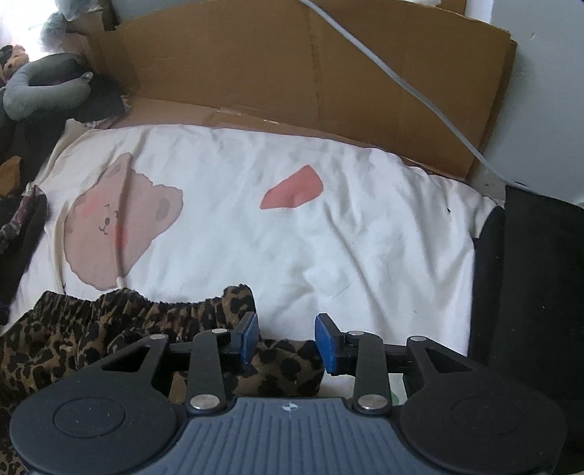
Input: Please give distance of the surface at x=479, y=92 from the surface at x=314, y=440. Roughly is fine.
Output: Roughly 32 cm
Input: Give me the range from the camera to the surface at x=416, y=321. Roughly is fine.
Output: Roughly 22 cm
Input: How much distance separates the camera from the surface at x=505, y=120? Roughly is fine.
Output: Roughly 23 cm
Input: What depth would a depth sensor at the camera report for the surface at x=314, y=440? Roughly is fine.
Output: Roughly 4 cm
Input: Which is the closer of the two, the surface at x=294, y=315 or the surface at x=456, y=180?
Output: The surface at x=294, y=315
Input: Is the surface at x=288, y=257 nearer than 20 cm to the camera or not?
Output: No
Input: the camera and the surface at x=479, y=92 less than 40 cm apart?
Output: Yes
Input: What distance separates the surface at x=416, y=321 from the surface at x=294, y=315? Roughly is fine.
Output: Roughly 10 cm
